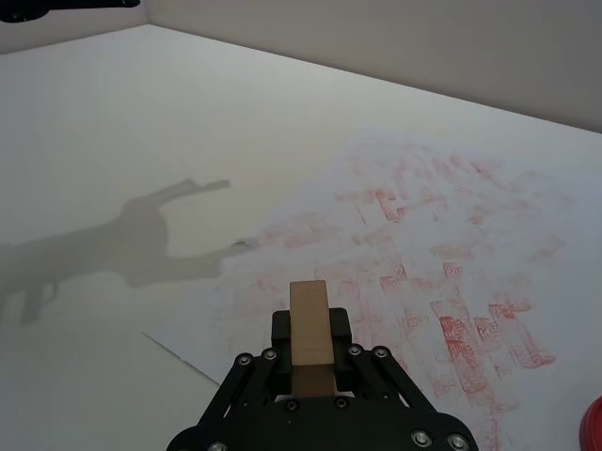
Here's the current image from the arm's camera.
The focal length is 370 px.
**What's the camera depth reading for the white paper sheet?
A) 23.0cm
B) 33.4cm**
A) 23.0cm

